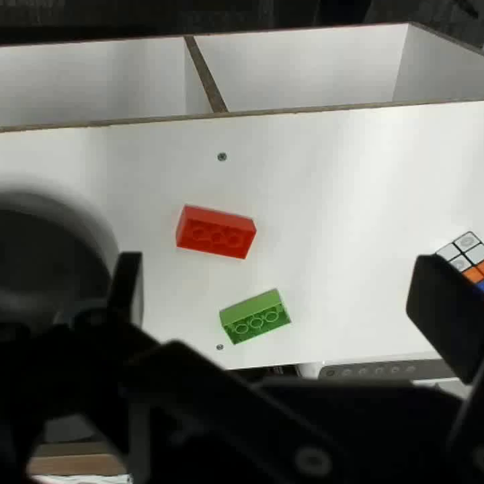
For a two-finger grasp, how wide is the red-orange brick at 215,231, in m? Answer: roughly 0.038 metres
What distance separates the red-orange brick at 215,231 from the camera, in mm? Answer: roughly 428 millimetres
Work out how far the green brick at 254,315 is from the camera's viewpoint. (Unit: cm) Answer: roughly 49.6 centimetres
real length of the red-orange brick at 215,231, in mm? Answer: roughly 70 millimetres
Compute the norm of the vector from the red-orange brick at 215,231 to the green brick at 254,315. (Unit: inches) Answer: roughly 4.5 inches
